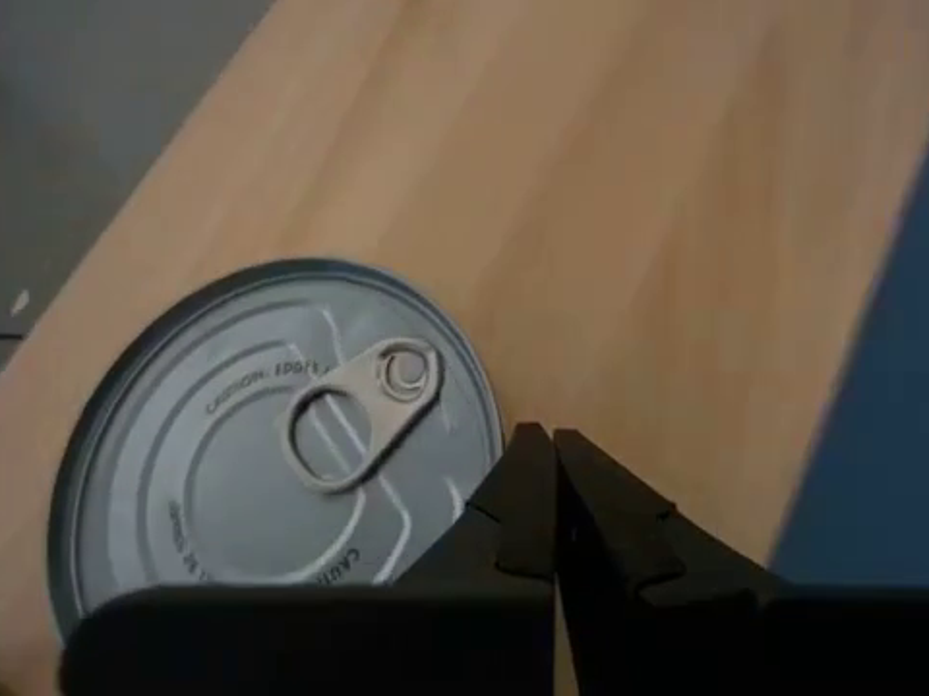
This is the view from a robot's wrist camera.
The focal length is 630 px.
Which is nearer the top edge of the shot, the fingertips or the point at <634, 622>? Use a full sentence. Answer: The fingertips are closer to the top edge than the point at <634, 622>.
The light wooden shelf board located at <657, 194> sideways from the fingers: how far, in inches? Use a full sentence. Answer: With respect to the gripper tips, the lateral displacement of the light wooden shelf board located at <657, 194> is 1.0 inches to the right.
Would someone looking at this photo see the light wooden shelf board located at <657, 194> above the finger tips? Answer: Yes.
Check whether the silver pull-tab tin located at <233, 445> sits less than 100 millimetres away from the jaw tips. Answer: yes
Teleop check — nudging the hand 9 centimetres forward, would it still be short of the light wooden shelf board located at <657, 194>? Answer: no
